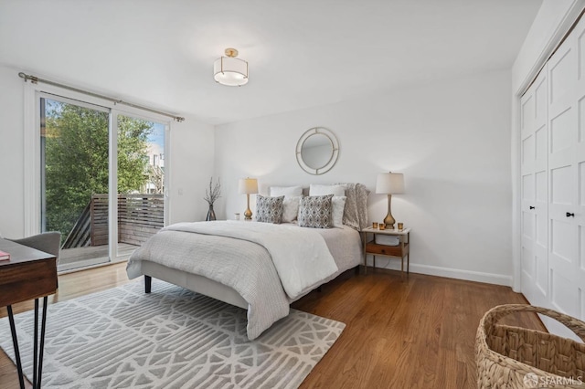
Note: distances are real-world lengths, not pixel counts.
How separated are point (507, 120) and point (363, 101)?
1.76 m

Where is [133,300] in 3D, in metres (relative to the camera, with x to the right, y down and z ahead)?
(-1.54, 1.03, 2.57)

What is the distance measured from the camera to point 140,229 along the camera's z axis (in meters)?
4.43

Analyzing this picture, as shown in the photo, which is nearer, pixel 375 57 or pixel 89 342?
pixel 89 342

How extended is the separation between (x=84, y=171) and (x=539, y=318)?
5.42 m

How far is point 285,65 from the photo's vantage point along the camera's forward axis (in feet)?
9.76

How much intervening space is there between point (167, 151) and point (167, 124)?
48cm

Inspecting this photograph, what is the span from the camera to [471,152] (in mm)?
3234

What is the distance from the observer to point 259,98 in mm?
4031

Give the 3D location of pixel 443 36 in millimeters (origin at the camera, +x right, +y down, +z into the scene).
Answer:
(1375, -1442, 2412)

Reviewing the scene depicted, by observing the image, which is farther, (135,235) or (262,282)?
(135,235)

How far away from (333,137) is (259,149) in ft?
5.04

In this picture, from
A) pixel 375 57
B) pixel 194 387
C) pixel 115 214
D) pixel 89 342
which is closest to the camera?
pixel 194 387

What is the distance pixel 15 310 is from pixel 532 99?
5.09 m

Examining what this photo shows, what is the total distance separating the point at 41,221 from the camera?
334 centimetres

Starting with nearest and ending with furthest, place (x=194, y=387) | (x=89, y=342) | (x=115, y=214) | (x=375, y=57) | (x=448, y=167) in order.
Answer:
1. (x=194, y=387)
2. (x=89, y=342)
3. (x=375, y=57)
4. (x=448, y=167)
5. (x=115, y=214)

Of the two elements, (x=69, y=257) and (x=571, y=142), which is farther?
(x=69, y=257)

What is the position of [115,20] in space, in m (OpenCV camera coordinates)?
(-1.47, -1.44, 2.20)

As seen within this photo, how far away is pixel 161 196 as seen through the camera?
4805mm

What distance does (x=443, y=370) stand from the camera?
1.60 meters

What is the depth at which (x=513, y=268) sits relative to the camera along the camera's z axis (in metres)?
2.93

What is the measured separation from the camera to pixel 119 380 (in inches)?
59.3

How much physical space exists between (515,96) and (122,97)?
5076 millimetres
